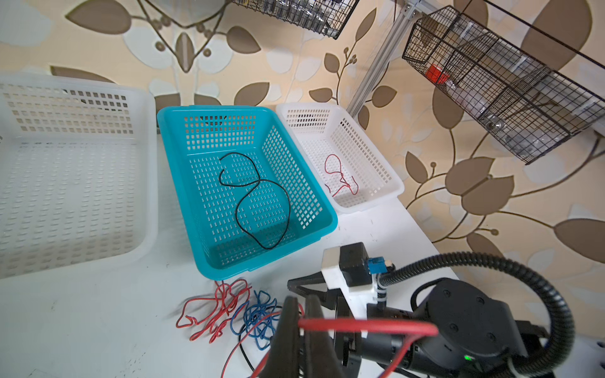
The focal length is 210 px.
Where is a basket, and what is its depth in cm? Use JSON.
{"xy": [204, 133], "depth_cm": 49.3}
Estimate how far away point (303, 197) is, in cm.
48.0
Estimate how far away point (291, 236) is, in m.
0.478
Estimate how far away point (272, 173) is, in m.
0.557
